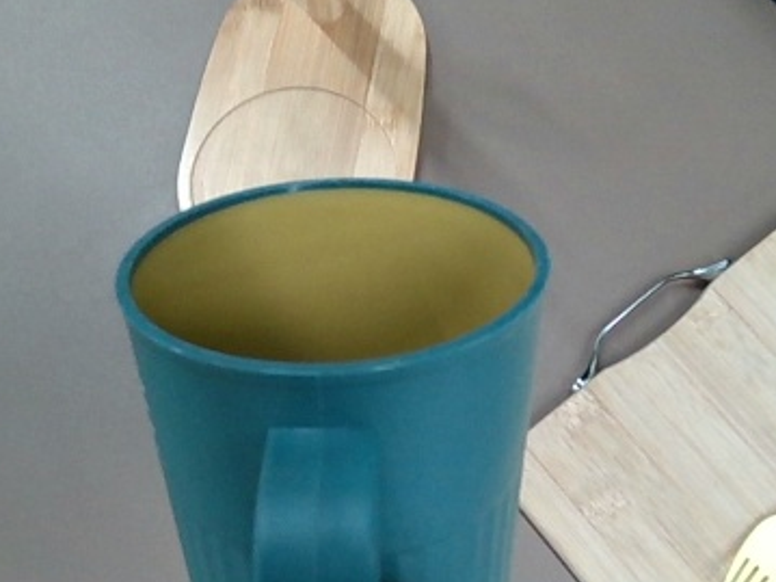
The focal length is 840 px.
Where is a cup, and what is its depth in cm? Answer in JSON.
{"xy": [333, 327], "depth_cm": 20.2}
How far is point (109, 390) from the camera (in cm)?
46.7
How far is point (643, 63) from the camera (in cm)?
50.4
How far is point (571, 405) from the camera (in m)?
0.435
